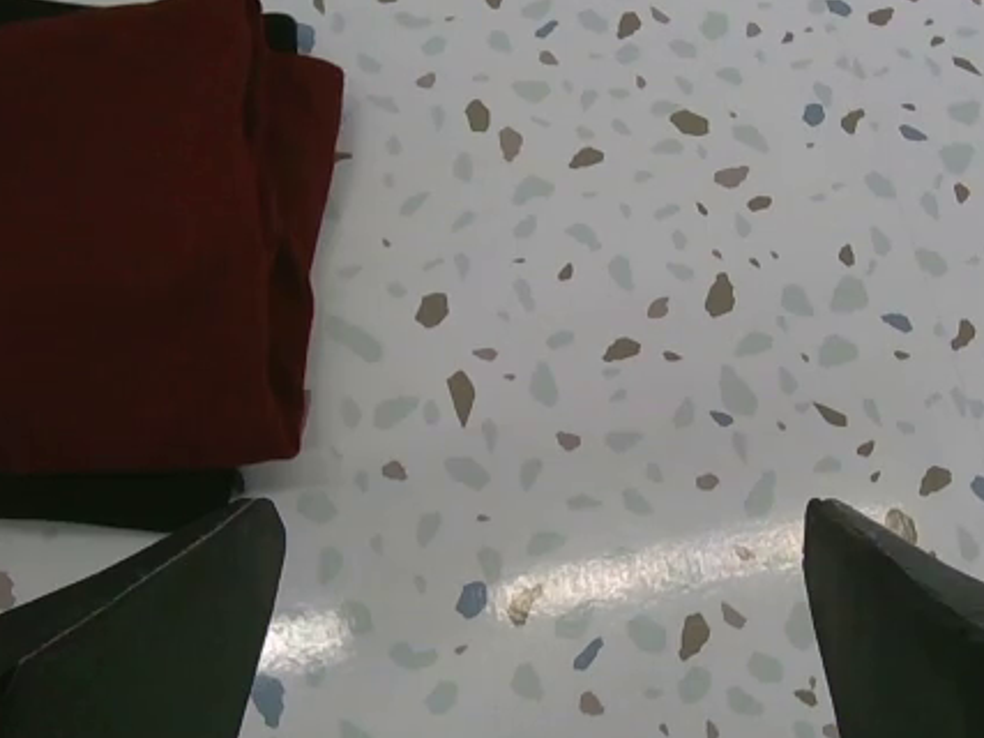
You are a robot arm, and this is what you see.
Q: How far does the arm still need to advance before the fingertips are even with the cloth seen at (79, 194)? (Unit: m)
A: About 0.21 m along the axis.
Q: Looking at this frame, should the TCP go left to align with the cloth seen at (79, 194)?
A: yes
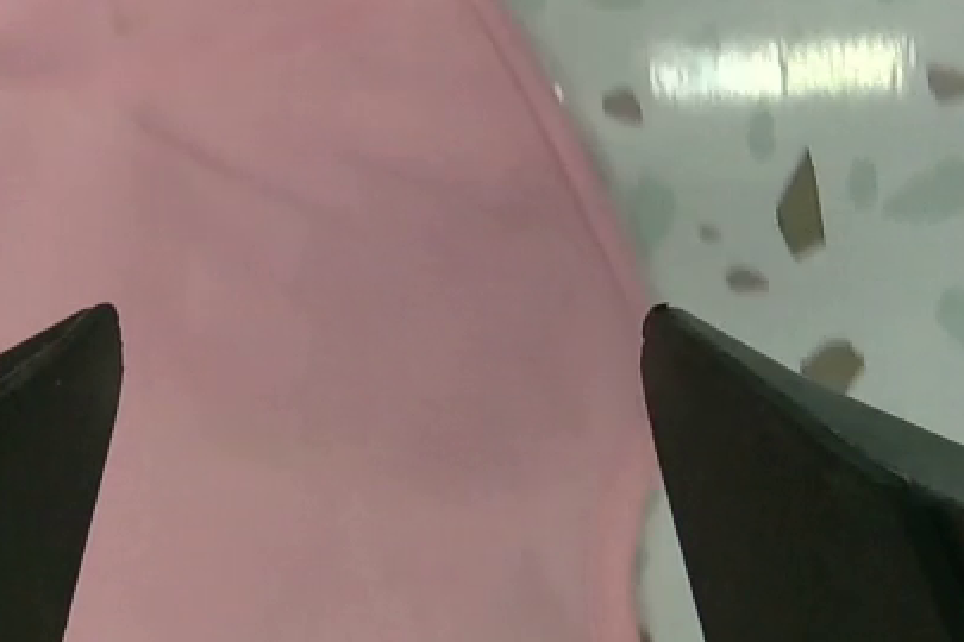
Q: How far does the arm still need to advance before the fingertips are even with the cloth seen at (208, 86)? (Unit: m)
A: About 0.12 m along the axis.
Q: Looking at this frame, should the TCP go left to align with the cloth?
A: yes
